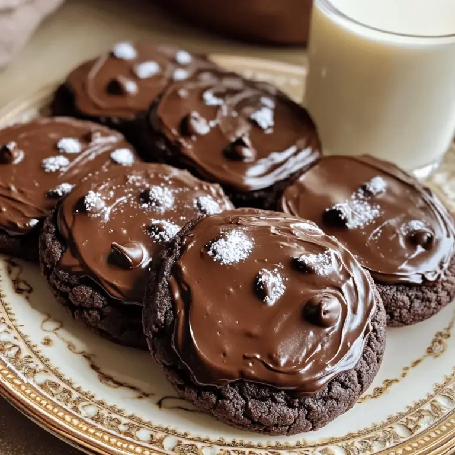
### Check whether the chocolate cookie seen at (x=265, y=322) measures more than 20 cm from side to side.
nope

### Before I do anything, I need to know how wide the chocolate chip seen at (x=322, y=310) is.
about 1.1 cm

### How far is it from the chocolate chip seen at (x=322, y=310) over to the chocolate cookie seen at (x=265, y=322)?
about 1.8 cm

